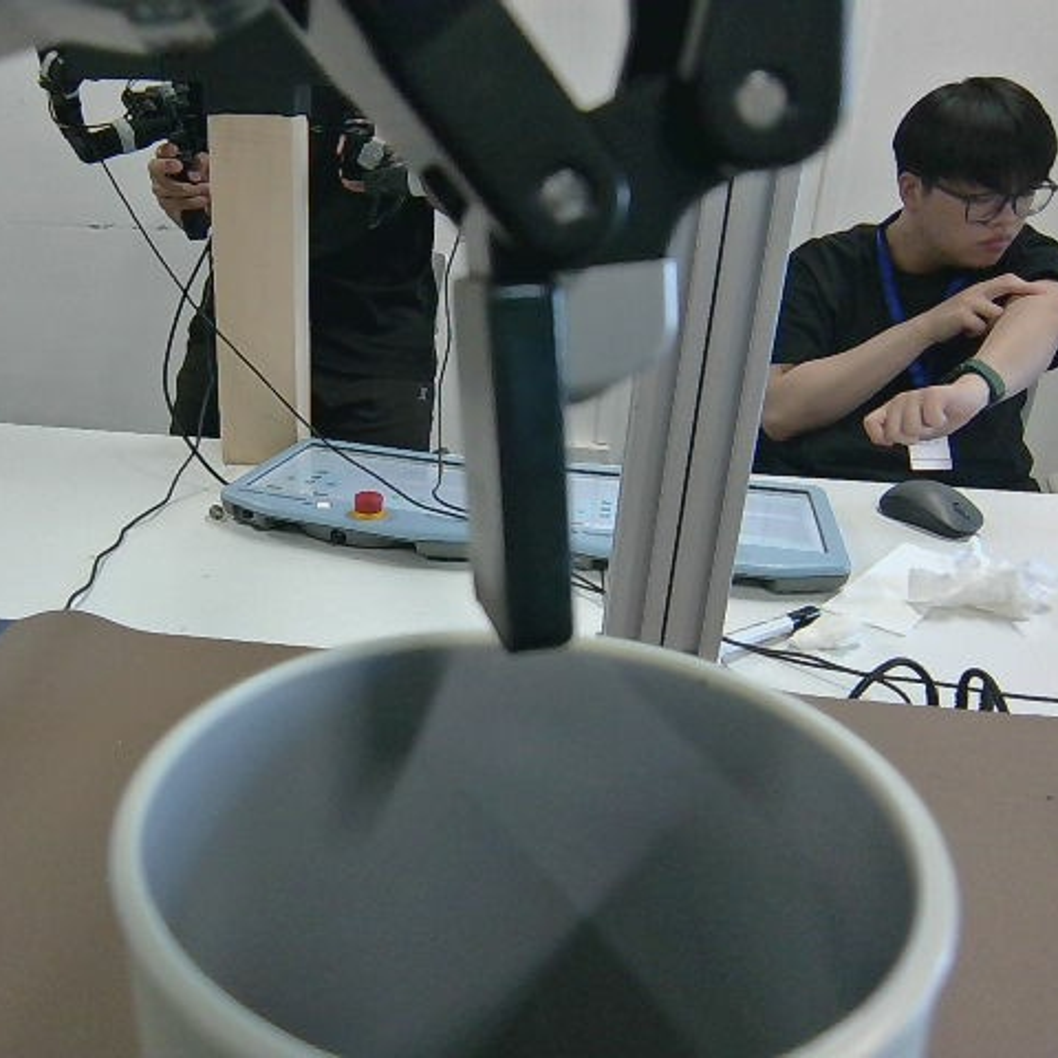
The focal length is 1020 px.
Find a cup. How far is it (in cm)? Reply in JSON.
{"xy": [433, 843], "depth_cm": 14.5}
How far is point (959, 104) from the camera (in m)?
1.386
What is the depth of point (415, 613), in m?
0.887
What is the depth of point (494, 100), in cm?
8.9
